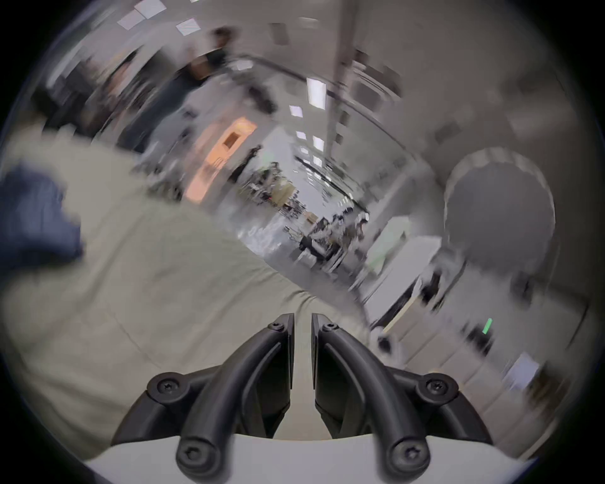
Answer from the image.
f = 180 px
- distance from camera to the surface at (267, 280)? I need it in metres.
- ~0.808m
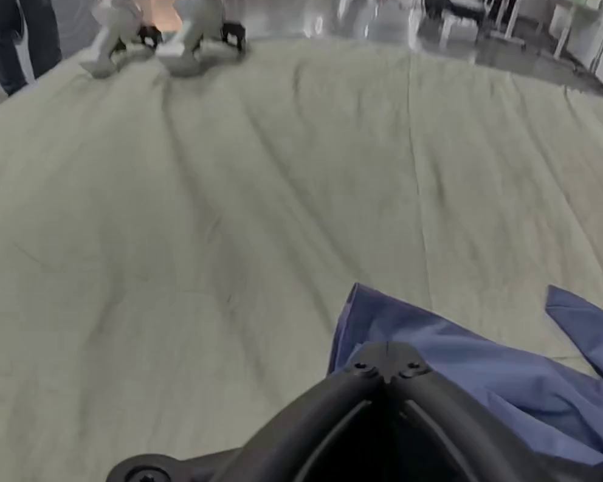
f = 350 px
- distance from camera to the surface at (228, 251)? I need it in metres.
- ~0.313m
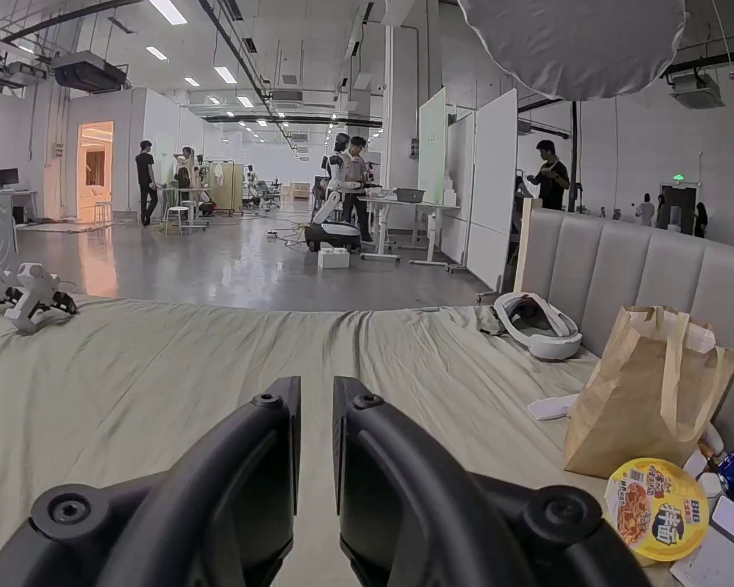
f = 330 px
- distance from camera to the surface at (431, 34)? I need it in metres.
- ~4.989m
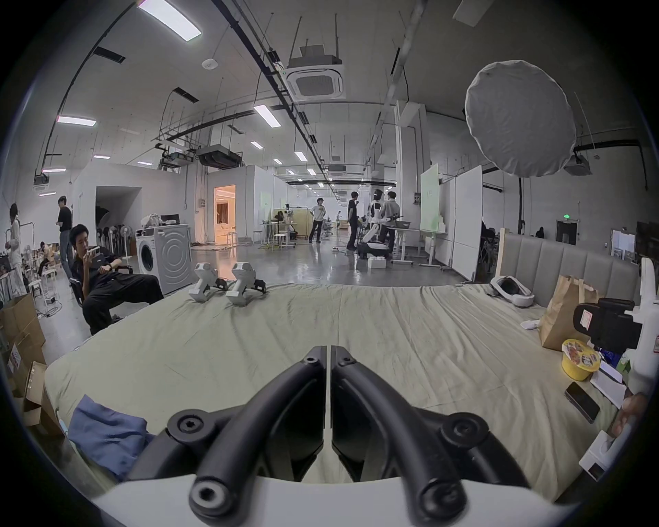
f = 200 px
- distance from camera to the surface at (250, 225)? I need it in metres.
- ~6.690m
